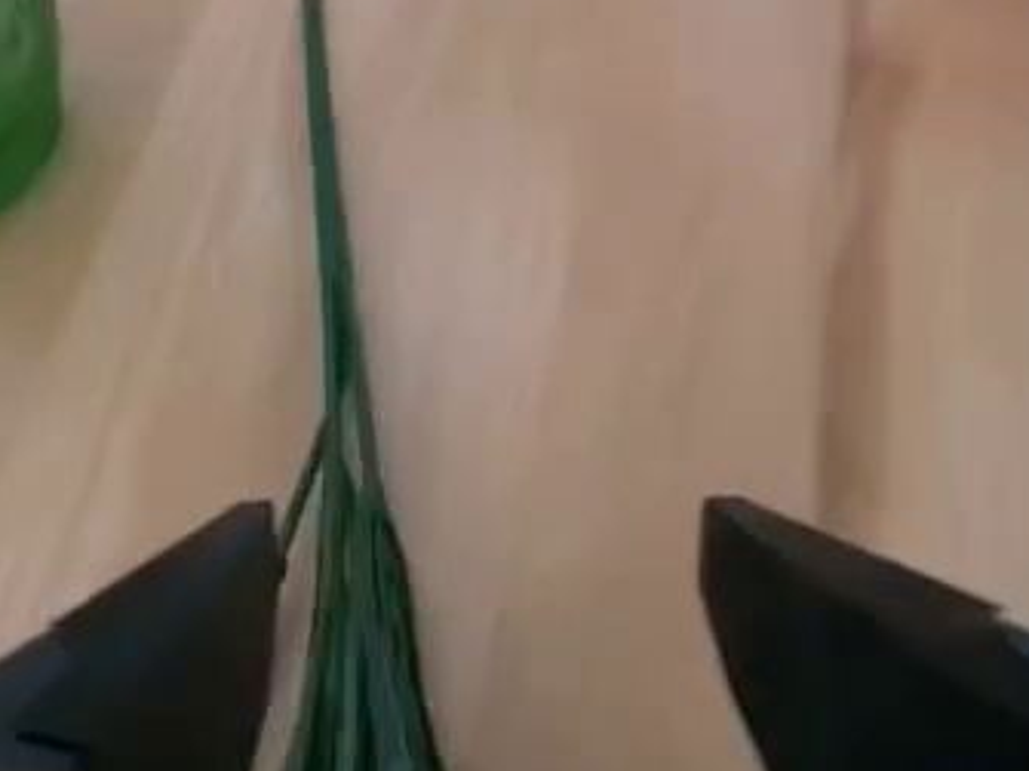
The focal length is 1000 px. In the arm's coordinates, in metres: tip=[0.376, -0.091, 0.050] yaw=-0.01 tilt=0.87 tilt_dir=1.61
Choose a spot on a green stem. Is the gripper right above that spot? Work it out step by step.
Green stem: at (330, 345)
Going straight down, the gripper lands at: (477, 685)
Gap right in the image ≈ -0.026 m
Gap up in the image ≈ 0.065 m
Image right, in the arm's axes = (cos(yaw), sin(yaw)) = (cos(-0.01), sin(-0.01)) = (1.000, -0.010)
Image up, in the arm's axes = (-sin(yaw), cos(yaw)) = (0.010, 1.000)
Move = gap right × image right + gap up × image up = -0.026 × (1.000, -0.010) + 0.065 × (0.010, 1.000) = (-0.025, 0.065) m
Target = tip + move = (0.376, -0.091) + (-0.025, 0.065) = (0.351, -0.026) m
Distance to move = √((-0.025)² + 0.065²) = 0.070 m
Lined up (within 0.02 m)? 0.070 ≥ 0.02, so no
